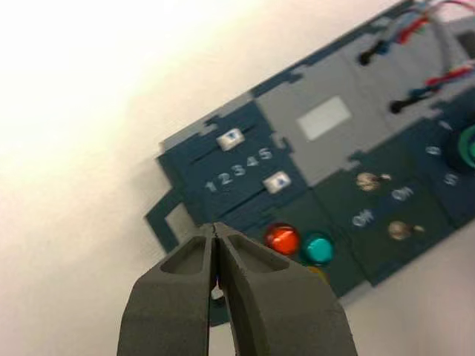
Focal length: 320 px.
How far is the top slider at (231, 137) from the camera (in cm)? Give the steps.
True size ≈ 2.3 cm
Endpoints: (220, 145), (241, 132)
Apparent size = √((241 - 220)² + (145 - 132)²) = 25 px
Depth = focal length × true size / apparent size = 320 × 2.3 / 25 = 29.4 cm
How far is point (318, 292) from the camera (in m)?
0.076
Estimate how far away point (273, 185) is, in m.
0.289
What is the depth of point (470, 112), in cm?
31.4
